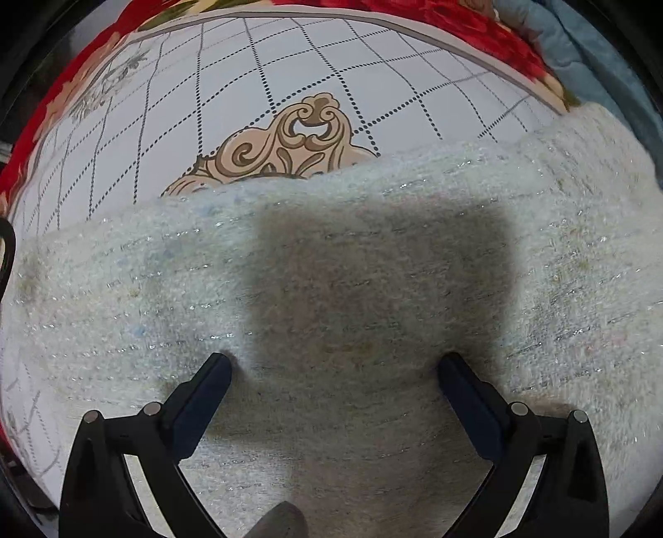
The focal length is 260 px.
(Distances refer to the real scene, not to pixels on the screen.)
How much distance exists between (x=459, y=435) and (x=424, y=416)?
2.6 centimetres

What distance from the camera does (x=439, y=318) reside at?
4.00 inches

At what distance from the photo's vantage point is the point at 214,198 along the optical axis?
0.105 meters

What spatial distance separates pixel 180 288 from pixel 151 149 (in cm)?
9.8

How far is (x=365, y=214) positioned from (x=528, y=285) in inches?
3.68

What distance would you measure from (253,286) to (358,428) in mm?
75

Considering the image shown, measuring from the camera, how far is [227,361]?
0.303 ft

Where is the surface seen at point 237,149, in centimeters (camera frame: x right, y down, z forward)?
(-5.1, -6.9, 11.3)

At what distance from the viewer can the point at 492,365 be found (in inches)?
3.97

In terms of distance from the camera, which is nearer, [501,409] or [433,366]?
[501,409]

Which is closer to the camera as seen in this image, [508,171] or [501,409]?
[501,409]

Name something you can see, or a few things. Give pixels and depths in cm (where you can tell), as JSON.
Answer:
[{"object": "red floral blanket", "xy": [456, 21]}, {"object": "light blue cloth", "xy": [588, 54]}, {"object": "white quilted mat", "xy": [256, 82], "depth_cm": 12.1}, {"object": "fuzzy white knit garment", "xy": [352, 298], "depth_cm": 10.0}]

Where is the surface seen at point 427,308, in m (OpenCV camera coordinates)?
(0.040, 0.012, 0.102)

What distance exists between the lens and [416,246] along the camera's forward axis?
104mm

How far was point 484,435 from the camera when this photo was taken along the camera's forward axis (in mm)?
60

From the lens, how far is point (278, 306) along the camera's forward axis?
99 mm

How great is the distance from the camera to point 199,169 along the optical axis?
0.361 feet

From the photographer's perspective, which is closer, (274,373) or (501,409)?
(501,409)
